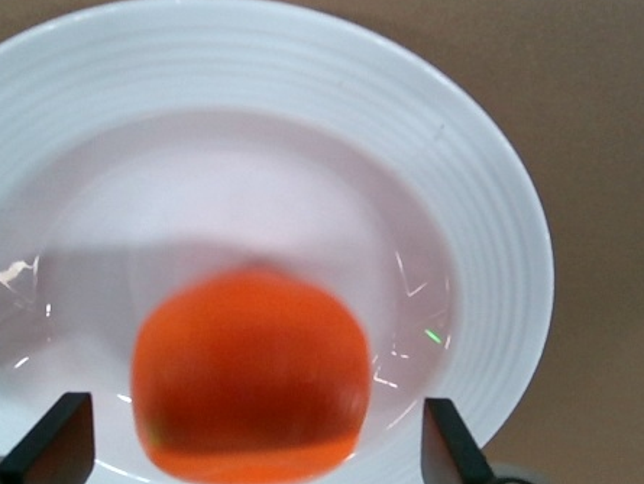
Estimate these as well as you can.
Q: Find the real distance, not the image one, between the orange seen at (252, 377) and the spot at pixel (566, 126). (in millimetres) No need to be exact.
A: Somewhere around 130 mm.
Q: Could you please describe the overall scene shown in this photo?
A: A glossy white plate with a ridged rim rests on a plain brown surface. A smooth, rounded, orange-red object is over the plate, and the dark tips of a gripper are visible at the lower edge of the photo.
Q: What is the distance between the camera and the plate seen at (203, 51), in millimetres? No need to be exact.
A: 142 mm from the camera.
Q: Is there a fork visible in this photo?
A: No, there is no fork visible in this photo.
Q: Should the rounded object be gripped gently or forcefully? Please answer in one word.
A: Gently
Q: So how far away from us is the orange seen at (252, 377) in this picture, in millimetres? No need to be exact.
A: I'd estimate 168 mm.
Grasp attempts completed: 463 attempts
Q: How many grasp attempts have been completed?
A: A total of 463 grasp attempts have been completed.
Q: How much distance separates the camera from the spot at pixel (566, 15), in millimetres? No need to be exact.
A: It's about 170 mm away.
